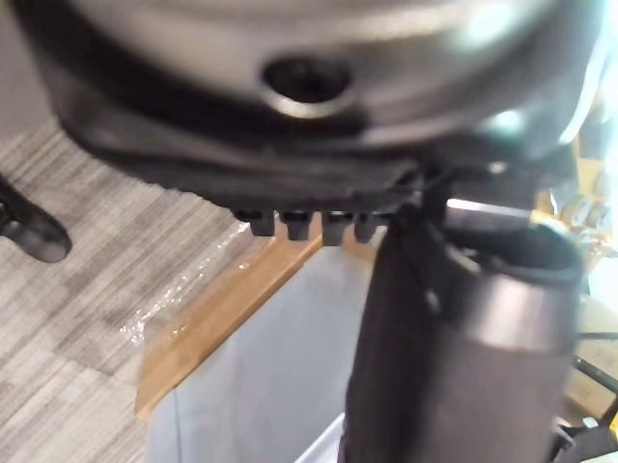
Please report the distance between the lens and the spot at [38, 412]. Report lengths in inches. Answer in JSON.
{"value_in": 26.8}
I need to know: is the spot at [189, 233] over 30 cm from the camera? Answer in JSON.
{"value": true}
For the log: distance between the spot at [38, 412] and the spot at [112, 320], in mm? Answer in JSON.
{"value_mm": 308}
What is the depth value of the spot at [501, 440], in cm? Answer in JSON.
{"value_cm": 5.0}
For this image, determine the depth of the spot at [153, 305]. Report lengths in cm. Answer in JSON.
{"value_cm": 68.5}
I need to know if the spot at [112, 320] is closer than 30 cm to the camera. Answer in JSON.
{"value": false}
